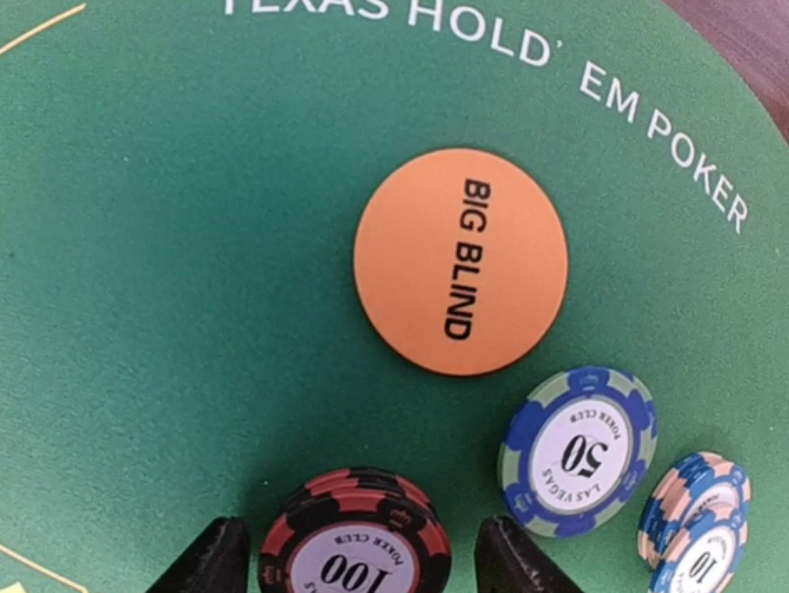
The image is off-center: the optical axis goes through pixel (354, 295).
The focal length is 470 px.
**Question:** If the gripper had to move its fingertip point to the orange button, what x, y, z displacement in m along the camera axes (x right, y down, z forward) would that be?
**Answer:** (0.021, -0.062, 0.006)

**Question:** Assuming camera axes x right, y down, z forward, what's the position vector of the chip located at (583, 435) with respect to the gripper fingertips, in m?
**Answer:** (0.048, -0.024, -0.002)

